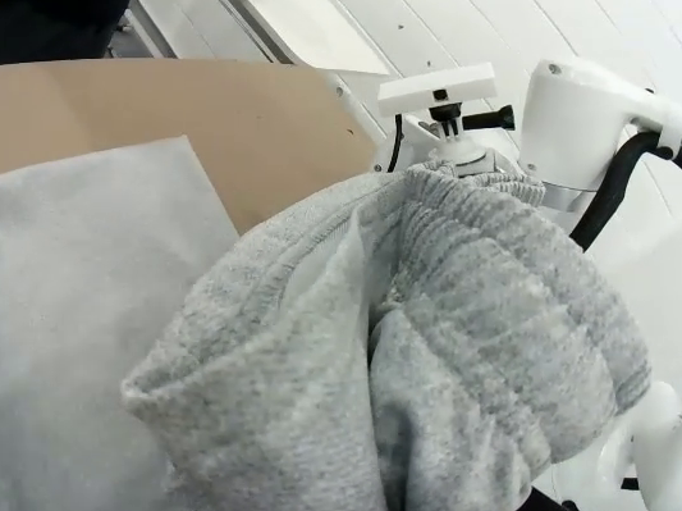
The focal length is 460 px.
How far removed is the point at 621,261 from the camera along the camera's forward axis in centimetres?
164.2

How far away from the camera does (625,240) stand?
160.8 centimetres

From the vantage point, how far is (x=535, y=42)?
4.886 feet

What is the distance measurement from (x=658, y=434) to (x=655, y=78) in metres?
1.471

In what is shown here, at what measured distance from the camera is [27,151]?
0.840ft

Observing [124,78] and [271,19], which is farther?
[271,19]

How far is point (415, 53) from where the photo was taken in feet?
5.365

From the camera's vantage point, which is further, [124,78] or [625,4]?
[625,4]

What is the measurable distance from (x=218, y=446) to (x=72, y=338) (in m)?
0.198

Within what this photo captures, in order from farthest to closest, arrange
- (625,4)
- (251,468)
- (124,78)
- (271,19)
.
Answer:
(625,4) > (271,19) > (124,78) > (251,468)

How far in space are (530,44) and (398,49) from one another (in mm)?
506

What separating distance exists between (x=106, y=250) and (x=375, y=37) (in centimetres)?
164.2

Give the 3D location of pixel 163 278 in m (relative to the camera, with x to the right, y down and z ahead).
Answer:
(-0.121, 0.016, 0.300)

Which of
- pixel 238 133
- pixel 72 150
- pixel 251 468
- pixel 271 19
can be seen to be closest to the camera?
pixel 251 468

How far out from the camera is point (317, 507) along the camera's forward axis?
0.076 m

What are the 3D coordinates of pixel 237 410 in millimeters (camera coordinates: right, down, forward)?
(-18, 28, 77)

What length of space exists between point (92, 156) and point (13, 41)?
0.963ft

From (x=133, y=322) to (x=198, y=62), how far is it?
0.336 m

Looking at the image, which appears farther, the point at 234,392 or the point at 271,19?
the point at 271,19

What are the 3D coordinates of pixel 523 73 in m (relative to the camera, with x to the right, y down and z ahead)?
(0.687, -0.673, 1.540)

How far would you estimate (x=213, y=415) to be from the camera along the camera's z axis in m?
0.077

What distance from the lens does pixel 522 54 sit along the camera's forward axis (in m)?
1.518

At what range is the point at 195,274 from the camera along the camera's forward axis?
32.3 cm
